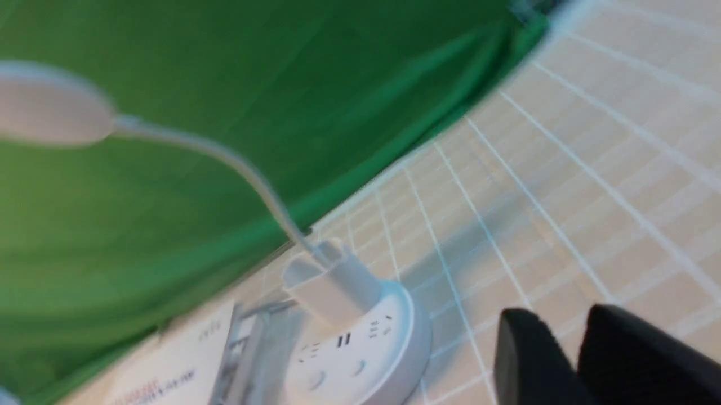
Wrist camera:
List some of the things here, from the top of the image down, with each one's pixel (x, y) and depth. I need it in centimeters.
- green curtain: [102, 244], 71.6 cm
- white desk lamp: [366, 341], 40.9 cm

